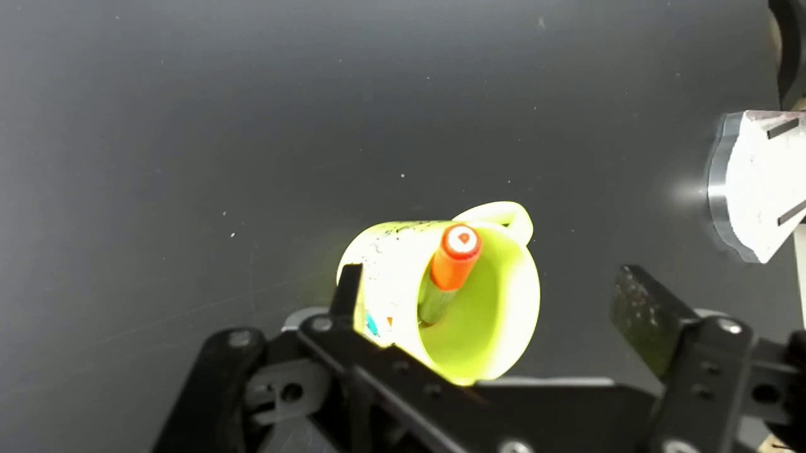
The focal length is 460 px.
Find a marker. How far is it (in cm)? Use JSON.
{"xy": [457, 253], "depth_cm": 19.4}
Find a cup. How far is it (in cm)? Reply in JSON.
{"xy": [471, 346], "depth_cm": 27.3}
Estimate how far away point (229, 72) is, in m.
0.265
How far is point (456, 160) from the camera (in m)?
0.350
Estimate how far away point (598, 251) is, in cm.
43.8
